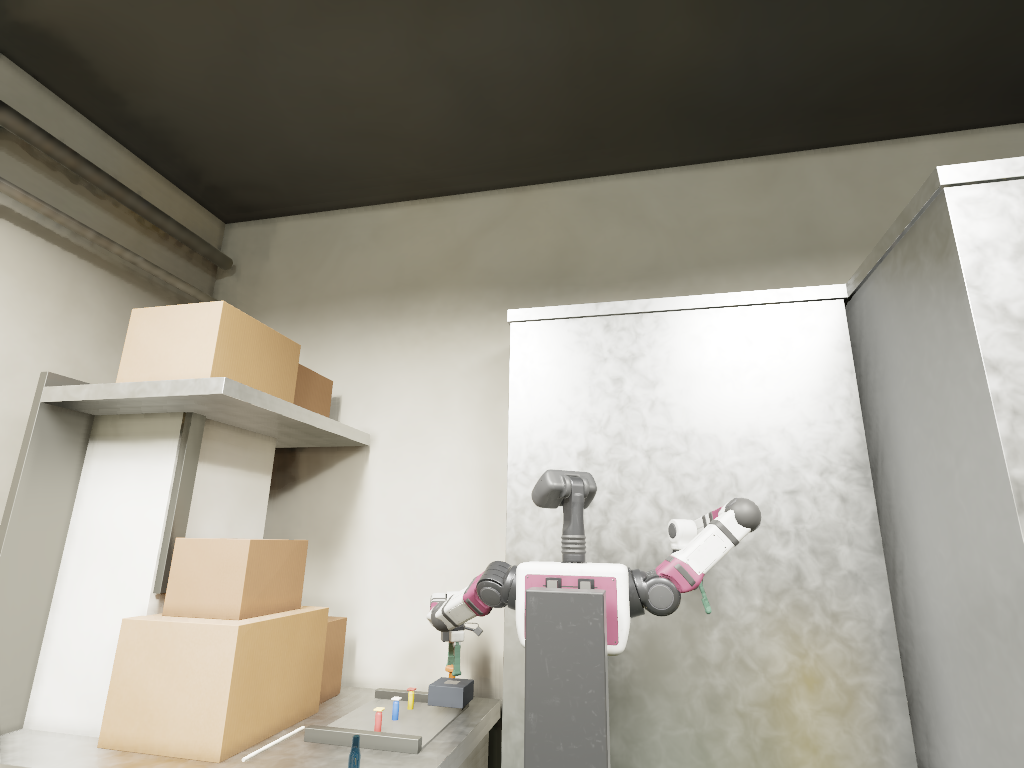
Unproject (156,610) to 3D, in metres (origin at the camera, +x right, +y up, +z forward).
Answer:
(-1.060, -0.675, 1.648)

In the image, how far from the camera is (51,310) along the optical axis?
202.7cm

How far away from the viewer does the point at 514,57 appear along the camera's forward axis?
6.164 ft

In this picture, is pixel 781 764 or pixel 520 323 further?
pixel 520 323

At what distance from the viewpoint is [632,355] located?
1.915 meters

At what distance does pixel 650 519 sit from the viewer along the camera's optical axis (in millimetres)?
1757

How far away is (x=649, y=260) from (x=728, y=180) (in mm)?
481

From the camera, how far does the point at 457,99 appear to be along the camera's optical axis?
2063 millimetres

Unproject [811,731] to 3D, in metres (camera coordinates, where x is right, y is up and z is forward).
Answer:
(0.820, -0.952, 1.514)

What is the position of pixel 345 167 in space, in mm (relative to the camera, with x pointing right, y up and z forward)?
(-739, 961, 2453)

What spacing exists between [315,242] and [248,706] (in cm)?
203.0

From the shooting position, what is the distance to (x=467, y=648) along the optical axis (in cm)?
206.3

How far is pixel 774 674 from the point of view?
1569mm

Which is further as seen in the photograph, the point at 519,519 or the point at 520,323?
the point at 520,323

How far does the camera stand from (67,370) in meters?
2.074

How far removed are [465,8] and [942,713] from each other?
2326mm

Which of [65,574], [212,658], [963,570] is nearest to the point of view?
[963,570]

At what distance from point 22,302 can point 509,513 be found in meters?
1.850

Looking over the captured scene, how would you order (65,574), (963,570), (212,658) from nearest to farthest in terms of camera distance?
(963,570)
(212,658)
(65,574)

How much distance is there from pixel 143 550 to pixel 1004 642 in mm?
2172

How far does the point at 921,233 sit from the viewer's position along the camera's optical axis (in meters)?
1.343

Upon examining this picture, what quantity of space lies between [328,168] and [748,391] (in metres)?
1.982
